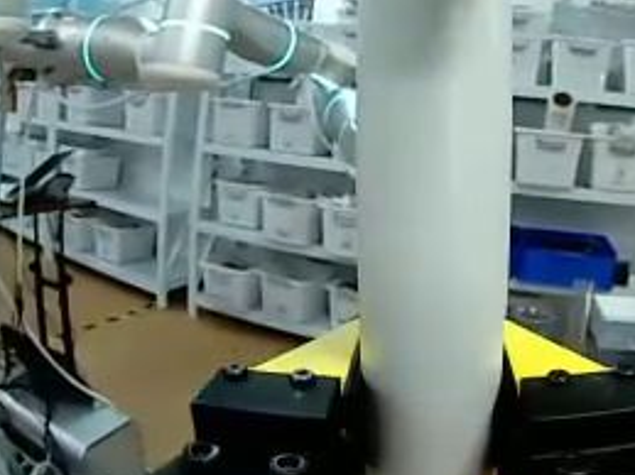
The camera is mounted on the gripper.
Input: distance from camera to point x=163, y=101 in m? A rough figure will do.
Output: about 2.8 meters
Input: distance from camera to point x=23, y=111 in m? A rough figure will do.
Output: about 3.6 meters
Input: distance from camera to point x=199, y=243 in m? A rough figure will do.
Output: about 3.0 meters
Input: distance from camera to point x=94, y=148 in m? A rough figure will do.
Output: about 3.6 meters
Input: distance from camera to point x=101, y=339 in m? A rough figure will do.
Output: about 2.4 meters
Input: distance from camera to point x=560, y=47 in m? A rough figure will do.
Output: about 1.9 meters
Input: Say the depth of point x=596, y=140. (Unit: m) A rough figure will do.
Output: about 1.9 meters
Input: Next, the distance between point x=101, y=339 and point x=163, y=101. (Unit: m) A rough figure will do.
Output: about 1.3 meters
